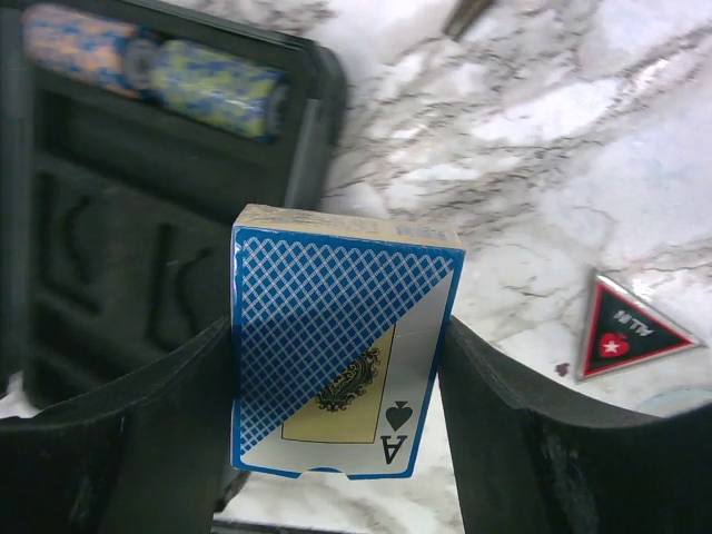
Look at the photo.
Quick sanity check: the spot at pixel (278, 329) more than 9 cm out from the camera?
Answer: Yes.
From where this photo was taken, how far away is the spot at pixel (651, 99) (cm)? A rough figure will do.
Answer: About 22 cm from the camera.
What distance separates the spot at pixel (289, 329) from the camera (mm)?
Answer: Depth: 128 mm.
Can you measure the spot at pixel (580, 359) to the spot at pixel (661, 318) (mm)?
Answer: That's roughly 49 mm.
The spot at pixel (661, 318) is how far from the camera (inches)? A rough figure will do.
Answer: The camera is 9 in from the spot at pixel (661, 318).
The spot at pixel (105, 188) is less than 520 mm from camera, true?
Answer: Yes.
